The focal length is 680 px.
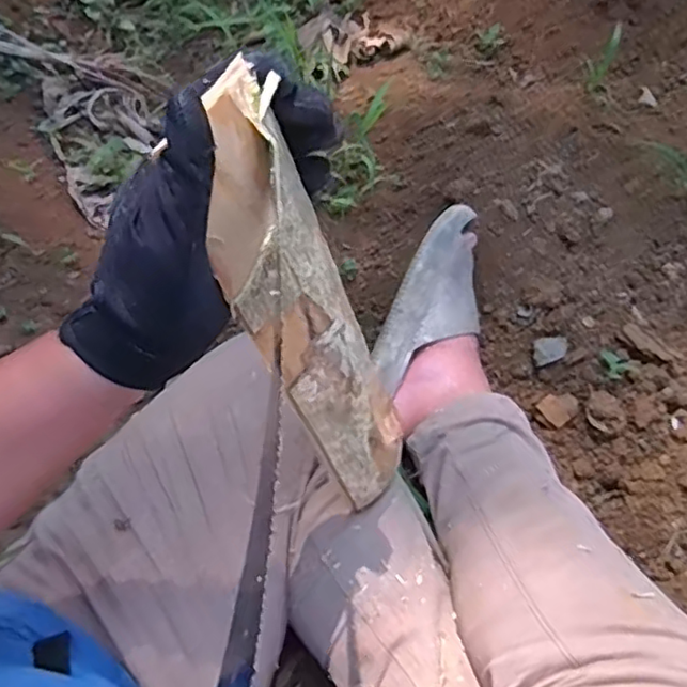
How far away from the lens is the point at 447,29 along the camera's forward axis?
126.7cm

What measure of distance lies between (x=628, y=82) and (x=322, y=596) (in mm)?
1159

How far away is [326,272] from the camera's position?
44.1 cm

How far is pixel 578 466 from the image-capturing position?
724mm

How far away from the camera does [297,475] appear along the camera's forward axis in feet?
1.944

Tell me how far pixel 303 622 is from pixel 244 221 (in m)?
0.370

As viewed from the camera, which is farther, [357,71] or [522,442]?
[357,71]

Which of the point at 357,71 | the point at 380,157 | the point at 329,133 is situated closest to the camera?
the point at 329,133

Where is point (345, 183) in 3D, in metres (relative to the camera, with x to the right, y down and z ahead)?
(0.003, -0.241, 1.022)

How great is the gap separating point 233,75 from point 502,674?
1.447 feet

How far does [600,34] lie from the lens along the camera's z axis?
49.66 inches

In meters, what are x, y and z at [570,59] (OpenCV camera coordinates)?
(0.421, -0.529, 1.266)

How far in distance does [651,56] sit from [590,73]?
0.479 ft

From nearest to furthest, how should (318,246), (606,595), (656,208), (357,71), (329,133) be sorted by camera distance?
(329,133) < (318,246) < (606,595) < (656,208) < (357,71)

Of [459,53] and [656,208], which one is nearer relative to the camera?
[656,208]

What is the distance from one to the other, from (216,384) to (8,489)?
0.271 metres

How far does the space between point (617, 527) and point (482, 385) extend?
0.637ft

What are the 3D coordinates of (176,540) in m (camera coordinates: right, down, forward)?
(-0.131, 0.154, 0.531)

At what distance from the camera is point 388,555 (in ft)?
1.904

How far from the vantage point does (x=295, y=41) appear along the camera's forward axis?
1251 millimetres

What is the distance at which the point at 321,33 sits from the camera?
1264mm

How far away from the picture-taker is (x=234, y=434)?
0.585 meters

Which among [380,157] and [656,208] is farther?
[380,157]
